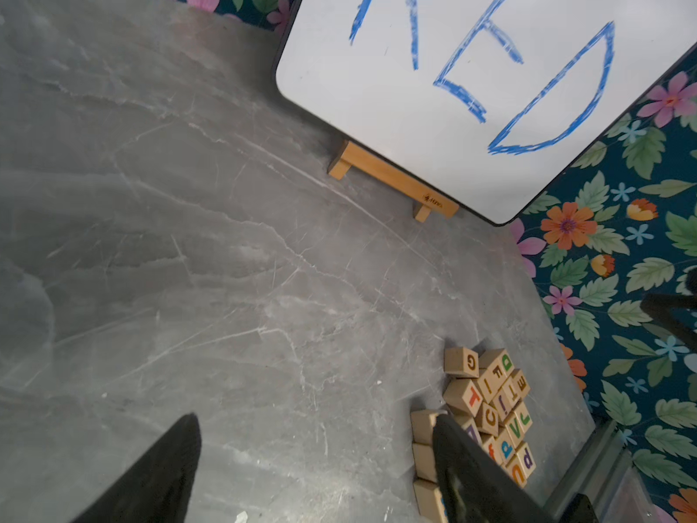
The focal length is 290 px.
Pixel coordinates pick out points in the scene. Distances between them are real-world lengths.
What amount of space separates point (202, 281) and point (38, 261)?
0.11m

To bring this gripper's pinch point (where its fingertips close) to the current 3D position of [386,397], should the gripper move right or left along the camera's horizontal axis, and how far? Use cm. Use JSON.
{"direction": "right", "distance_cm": 5.0}

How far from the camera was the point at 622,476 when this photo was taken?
55.9 cm

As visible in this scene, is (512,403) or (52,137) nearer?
(52,137)

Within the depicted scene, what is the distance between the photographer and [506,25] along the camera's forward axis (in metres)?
0.33

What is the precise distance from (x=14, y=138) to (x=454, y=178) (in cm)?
47.0

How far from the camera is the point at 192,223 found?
26.7 cm

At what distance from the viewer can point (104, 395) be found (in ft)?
0.63

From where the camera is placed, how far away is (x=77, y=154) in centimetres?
22.8

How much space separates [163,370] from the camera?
218 millimetres

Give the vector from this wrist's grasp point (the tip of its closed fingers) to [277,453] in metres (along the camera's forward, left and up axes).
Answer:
(0.154, 0.053, -0.105)

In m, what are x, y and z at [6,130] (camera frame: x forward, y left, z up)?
(0.205, 0.269, 0.097)

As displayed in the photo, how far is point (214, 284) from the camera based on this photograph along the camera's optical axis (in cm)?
26.1

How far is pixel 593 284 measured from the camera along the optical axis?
2.019 feet

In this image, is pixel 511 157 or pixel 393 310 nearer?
pixel 393 310

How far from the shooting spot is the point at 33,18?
0.790ft

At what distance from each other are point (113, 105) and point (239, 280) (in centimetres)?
19.7

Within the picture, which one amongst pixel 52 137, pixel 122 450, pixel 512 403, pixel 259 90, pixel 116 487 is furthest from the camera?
pixel 512 403

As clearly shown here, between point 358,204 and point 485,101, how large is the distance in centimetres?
19.0

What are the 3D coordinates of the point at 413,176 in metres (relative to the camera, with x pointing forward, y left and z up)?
(0.403, -0.084, 0.106)

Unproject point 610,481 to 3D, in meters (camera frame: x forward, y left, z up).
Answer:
(0.530, -0.433, -0.344)

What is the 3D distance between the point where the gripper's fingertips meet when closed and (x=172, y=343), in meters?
0.19

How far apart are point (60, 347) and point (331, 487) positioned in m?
0.24

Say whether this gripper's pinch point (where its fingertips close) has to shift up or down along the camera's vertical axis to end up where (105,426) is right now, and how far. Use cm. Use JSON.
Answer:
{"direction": "down", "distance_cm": 5.7}

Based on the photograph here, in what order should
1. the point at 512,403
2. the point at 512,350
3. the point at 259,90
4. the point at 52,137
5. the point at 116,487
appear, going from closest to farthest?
the point at 116,487
the point at 52,137
the point at 259,90
the point at 512,403
the point at 512,350

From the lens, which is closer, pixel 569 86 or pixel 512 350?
pixel 569 86

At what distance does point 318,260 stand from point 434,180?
0.680 ft
